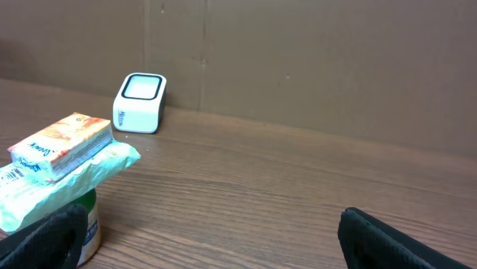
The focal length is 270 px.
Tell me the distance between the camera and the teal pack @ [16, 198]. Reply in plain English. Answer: The distance from the camera to the teal pack @ [16, 198] is 20.5 centimeters.
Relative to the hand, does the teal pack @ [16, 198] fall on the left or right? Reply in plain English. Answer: Measured against the claw, the teal pack @ [16, 198] lies left.
